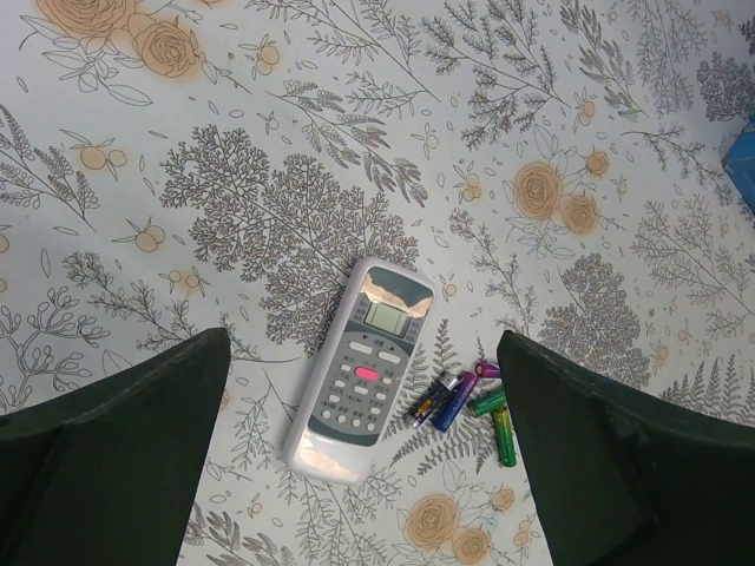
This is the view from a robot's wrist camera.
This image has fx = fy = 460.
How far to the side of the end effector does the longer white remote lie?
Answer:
0.2 centimeters to the left
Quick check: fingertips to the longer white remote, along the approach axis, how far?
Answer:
Approximately 5.7 centimeters
